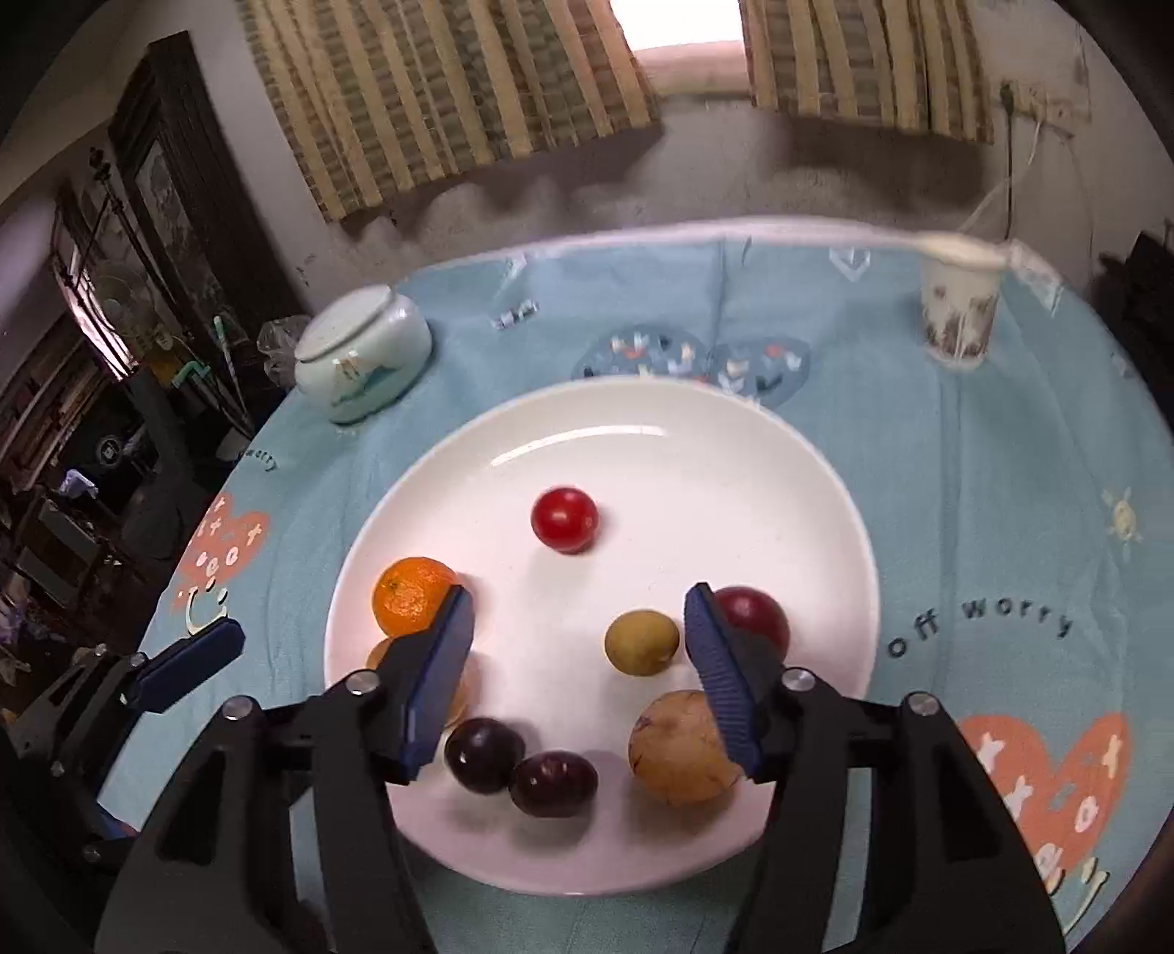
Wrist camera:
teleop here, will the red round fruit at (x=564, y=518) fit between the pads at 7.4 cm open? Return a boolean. True
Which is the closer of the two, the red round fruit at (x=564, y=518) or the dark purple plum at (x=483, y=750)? The dark purple plum
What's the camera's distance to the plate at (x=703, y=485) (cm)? Approximately 22.1 cm
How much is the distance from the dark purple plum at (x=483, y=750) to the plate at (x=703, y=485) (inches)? Approximately 6.2 in
